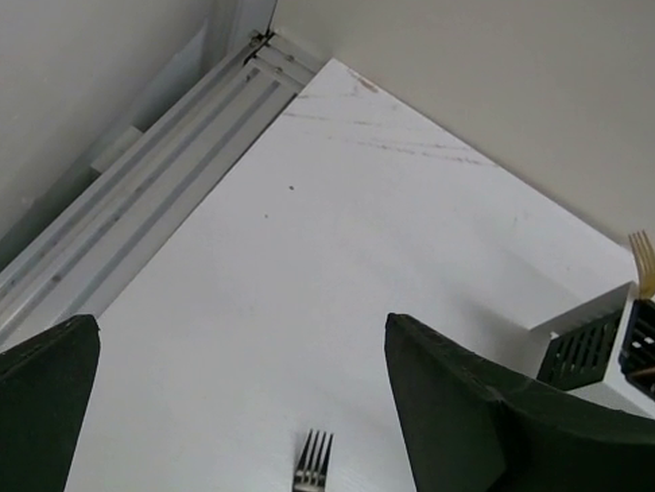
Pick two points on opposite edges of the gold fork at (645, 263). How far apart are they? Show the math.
True size ≈ 5.3 cm
Edges: (640, 231), (652, 296)
Size in the image = √((652 - 640)² + (296 - 231)²) = 66 px
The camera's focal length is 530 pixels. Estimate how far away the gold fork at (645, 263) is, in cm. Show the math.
Depth = focal length · true size / size in the image = 530 · 5.3 / 66 = 42.6 cm
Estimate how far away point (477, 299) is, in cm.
55.1
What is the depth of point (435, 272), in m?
0.55
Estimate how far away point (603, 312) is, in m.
0.46
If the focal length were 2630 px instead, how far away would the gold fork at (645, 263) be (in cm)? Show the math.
Depth = focal length · true size / size in the image = 2630 · 5.3 / 66 = 211.2 cm
